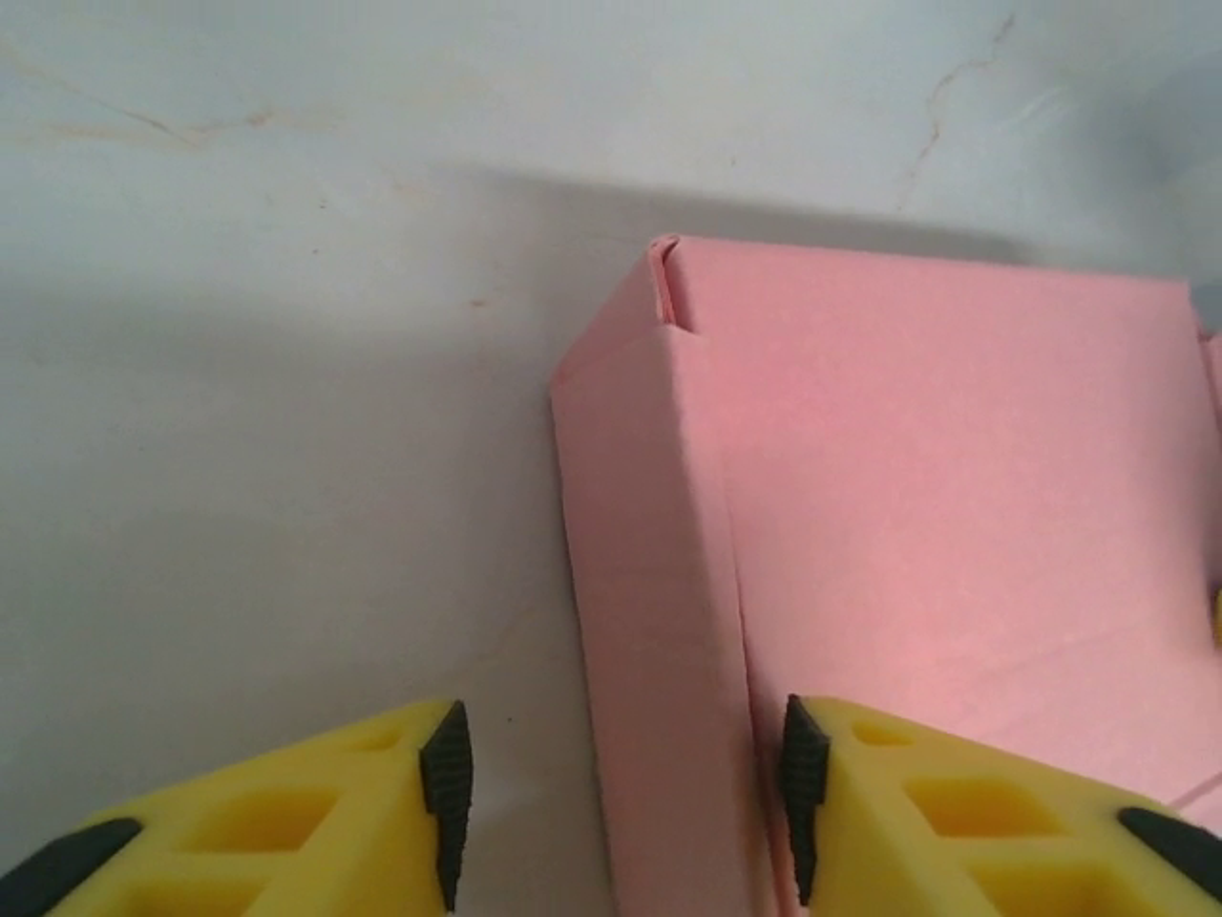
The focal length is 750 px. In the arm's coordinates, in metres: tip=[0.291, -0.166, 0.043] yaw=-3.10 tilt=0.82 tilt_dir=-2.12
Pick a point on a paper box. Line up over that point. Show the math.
Paper box: at (902, 486)
Going straight down, the gripper lands at: (529, 711)
Gap right in the picture ~ 0.043 m
Gap up in the picture ~ 0.033 m
Picture right, in the arm's axes = (cos(yaw), sin(yaw)) = (cos(-3.10), sin(-3.10)) = (-0.999, -0.042)
Picture up, in the arm's axes = (-sin(yaw), cos(yaw)) = (0.042, -0.999)
Move = gap right * picture right + gap up * picture up = 0.043 * (-0.999, -0.042) + 0.033 * (0.042, -0.999) = (-0.042, -0.035) m
Goal = tip + move = (0.291, -0.166) + (-0.042, -0.035) = (0.249, -0.201) m
Length of the move = sqrt((-0.042)**2 + (-0.035)**2) = 0.055 m
Lined up already (within 0.02 m)? 0.055 >= 0.02, so no
